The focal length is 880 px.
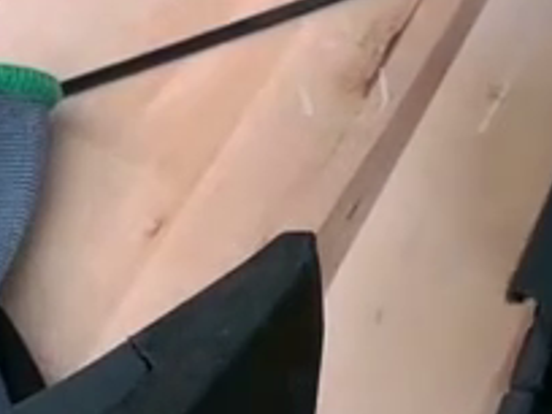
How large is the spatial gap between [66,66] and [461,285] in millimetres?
128

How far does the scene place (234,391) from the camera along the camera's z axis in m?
0.07

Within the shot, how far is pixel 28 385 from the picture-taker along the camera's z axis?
0.21 metres

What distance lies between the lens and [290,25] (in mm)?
253

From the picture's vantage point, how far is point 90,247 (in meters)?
0.23

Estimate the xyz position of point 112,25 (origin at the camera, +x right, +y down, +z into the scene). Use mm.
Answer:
(-46, -53, 263)

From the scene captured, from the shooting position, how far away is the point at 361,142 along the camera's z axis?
232 millimetres

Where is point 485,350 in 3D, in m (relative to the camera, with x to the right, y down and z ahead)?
(0.049, 0.034, 0.203)

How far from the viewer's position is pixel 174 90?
9.83 inches

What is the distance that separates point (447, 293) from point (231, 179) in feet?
0.21

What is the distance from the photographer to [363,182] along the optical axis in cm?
22.7

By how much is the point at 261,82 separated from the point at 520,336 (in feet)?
0.33

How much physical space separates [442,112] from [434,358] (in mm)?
67

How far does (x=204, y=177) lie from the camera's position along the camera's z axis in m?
0.24

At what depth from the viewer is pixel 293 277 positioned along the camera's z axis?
9.3 centimetres

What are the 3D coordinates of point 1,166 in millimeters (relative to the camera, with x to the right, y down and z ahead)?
(-65, -11, 231)
